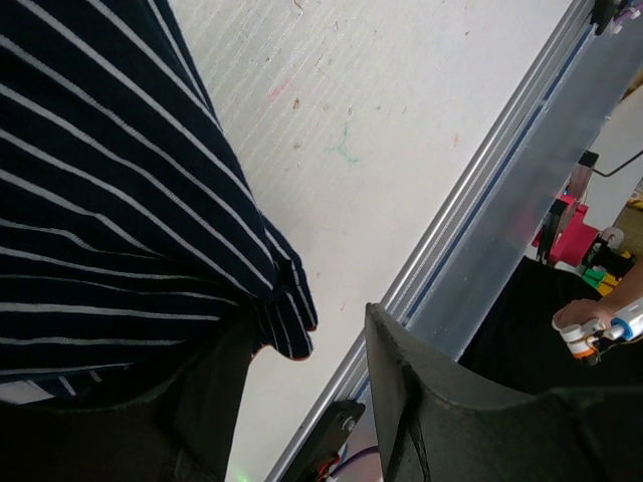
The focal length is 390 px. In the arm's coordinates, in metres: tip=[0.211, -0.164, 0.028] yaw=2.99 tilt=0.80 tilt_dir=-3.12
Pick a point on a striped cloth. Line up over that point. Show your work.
Striped cloth: at (139, 243)
Going straight down, the gripper lands at: (259, 271)
Gap right in the image ~ -0.044 m
Gap up in the image ~ 0.056 m
Image right, in the arm's axes = (cos(yaw), sin(yaw)) = (cos(2.99), sin(2.99)) = (-0.989, 0.151)
Image up, in the arm's axes = (-sin(yaw), cos(yaw)) = (-0.151, -0.989)
Move = gap right * image right + gap up * image up = -0.044 * (-0.989, 0.151) + 0.056 * (-0.151, -0.989) = (0.035, -0.062) m
Goal = tip + move = (0.211, -0.164) + (0.035, -0.062) = (0.246, -0.226) m
Distance to move = sqrt(0.035**2 + (-0.062)**2) = 0.071 m
Lined up to begin with (within 0.02 m)? 0.071 >= 0.02, so no
